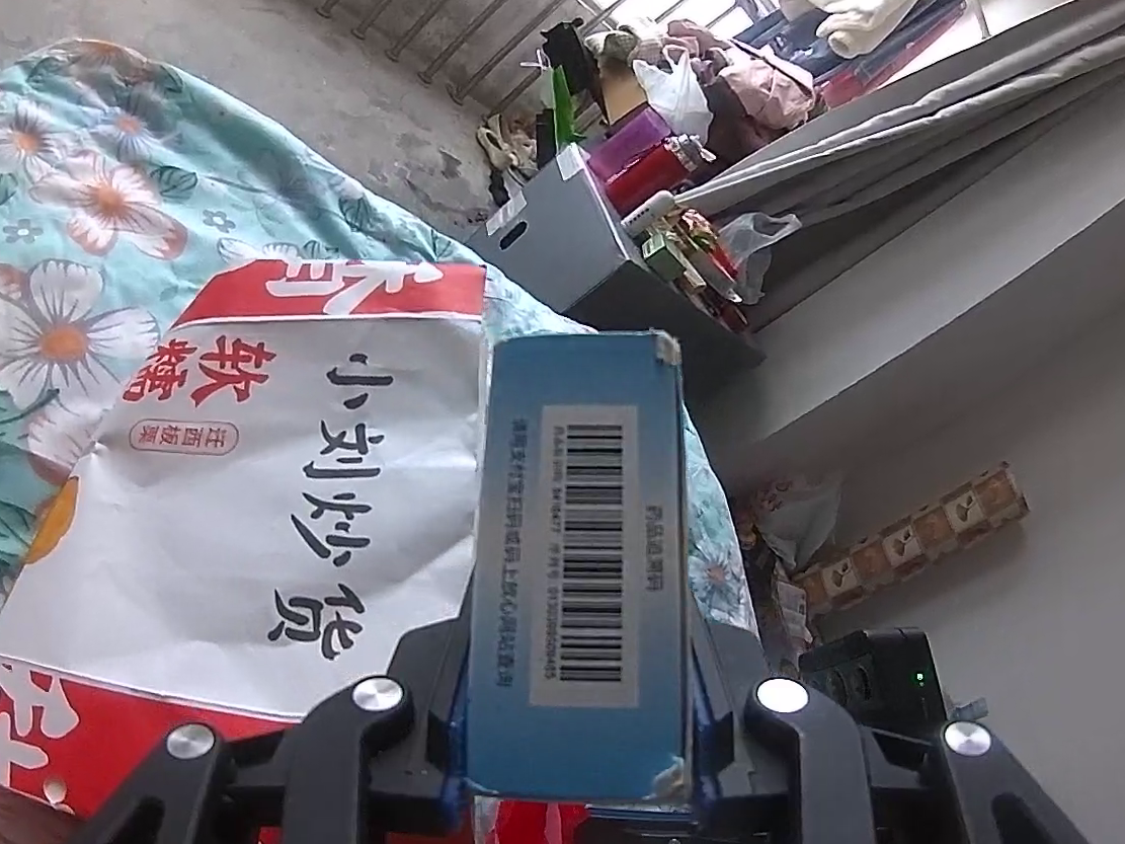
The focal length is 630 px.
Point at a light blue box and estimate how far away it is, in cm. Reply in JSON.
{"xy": [576, 674], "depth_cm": 7.7}
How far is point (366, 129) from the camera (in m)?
1.399
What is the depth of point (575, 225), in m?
1.081
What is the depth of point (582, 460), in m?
0.089
